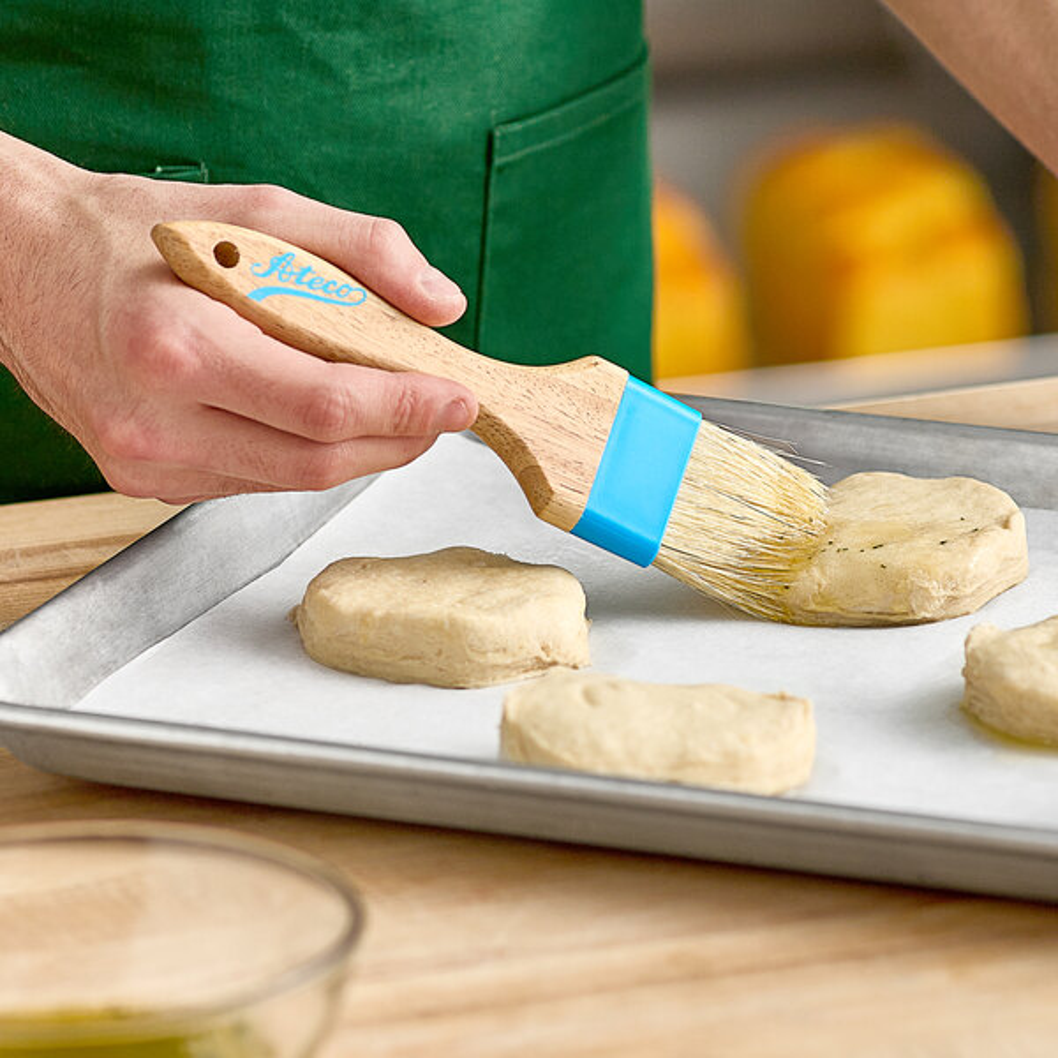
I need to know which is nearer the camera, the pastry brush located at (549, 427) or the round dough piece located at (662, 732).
the round dough piece

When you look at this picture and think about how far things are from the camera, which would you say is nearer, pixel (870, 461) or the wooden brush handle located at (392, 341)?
the wooden brush handle located at (392, 341)

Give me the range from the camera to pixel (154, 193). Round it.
74 centimetres

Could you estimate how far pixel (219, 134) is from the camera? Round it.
90 centimetres

